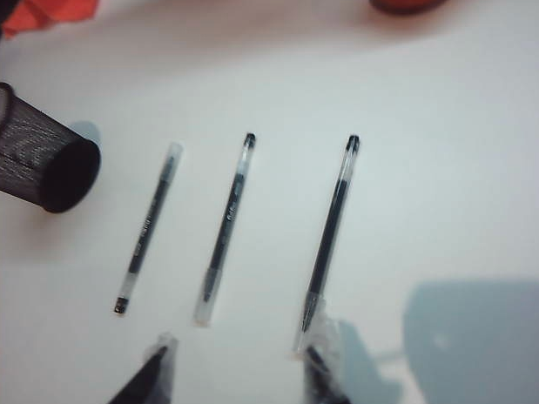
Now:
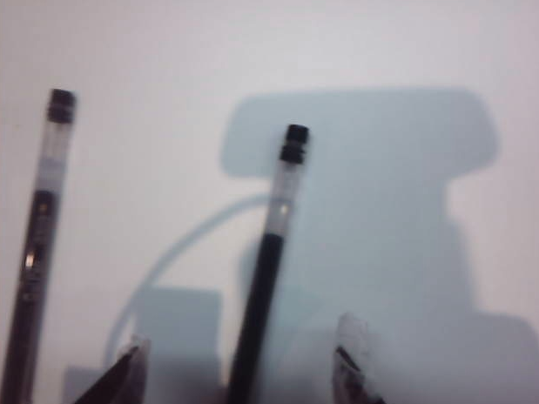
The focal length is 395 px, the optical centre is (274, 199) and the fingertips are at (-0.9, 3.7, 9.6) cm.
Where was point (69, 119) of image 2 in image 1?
[252, 146]
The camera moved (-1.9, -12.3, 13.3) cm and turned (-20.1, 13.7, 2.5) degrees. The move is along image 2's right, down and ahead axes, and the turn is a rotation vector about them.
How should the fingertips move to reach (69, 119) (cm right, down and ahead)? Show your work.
Match in image 1: (252, 146)
Lens distortion: small
Corrected for the turn = (252, 146) rotated by (20.1, -13.7, -2.5) degrees = (138, -12)
Disparity in y = -12 - 119 = -131 px
Pixels from centre = -12 - 199 = -211 px
Depth = (focal length * move down - pixels from centre * move ahead) / disparity = (395 * (-12.3) - (-211) * 13.3) / (-131) = (-4858.5 - (-2806.3)) / (-131) = -2052.2 / (-131) = 15.7 cm
Right of the camera = (x - centre x) * depth / focal length = (69 - 274) * 15.7 / 395 = -8.1 cm
Down from the camera = (y - centre y) * depth / focal length = (119 - 199) * 15.7 / 395 = -3.2 cm
Offset = (right, down, depth) - fingertips = (-8.1, -3.2, 15.7) - (-0.9, 3.7, 9.6) = (-7.2, -6.9, 6.1) cm
Between the fingers? no
